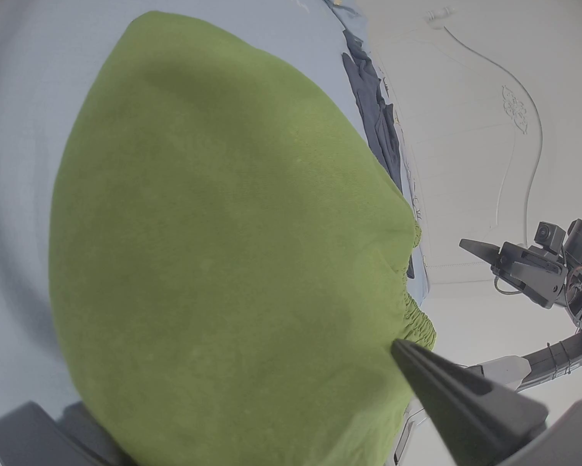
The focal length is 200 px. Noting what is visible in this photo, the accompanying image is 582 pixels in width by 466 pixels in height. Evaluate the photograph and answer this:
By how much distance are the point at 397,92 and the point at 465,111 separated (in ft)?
1.104

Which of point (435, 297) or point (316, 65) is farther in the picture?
point (435, 297)

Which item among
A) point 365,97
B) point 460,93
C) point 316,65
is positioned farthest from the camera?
point 460,93

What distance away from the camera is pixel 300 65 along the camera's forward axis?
182 millimetres

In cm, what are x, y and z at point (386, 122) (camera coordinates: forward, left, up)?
(53.6, -29.0, 35.1)

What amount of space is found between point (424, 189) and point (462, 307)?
0.522 m

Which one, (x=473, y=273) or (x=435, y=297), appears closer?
(x=473, y=273)

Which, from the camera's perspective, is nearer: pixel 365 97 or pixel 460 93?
pixel 365 97

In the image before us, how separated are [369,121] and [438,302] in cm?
76.2

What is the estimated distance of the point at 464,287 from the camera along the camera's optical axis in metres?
0.606

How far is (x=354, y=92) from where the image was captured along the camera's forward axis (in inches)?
13.10

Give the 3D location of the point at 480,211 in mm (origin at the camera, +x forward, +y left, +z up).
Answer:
(571, -730, 98)

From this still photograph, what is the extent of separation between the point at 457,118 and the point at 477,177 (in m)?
0.269

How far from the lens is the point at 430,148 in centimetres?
69.7

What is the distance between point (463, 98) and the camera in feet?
1.870

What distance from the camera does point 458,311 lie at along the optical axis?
0.616 metres

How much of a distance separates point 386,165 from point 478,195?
56.7 cm

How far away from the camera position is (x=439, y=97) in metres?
0.640

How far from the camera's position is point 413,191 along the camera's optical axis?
29.06 inches

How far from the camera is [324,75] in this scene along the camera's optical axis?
23.3 centimetres

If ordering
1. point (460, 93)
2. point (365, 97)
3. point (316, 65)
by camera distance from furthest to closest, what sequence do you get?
point (460, 93) → point (365, 97) → point (316, 65)

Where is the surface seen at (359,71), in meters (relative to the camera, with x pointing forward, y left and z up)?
(0.394, -0.159, 0.400)

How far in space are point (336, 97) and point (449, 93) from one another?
2.723ft
